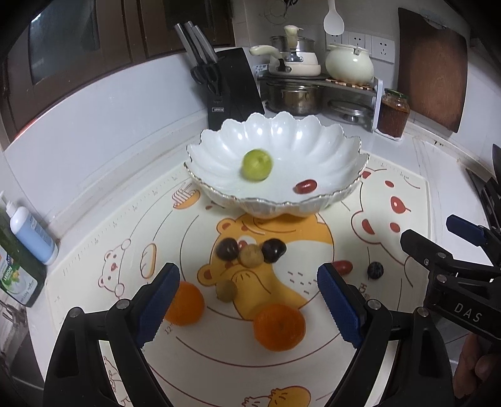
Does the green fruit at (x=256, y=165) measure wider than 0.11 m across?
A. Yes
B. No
B. No
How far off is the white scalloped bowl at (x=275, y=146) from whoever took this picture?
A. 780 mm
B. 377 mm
B. 377 mm
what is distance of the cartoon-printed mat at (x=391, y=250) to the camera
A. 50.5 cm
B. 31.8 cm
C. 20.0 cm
C. 20.0 cm
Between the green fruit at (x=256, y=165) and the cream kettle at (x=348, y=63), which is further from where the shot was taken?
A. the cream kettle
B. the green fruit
A. the cream kettle
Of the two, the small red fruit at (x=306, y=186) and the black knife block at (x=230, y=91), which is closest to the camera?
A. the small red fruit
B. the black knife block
A. the small red fruit
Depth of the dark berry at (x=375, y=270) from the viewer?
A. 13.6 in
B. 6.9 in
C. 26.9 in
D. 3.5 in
B. 6.9 in
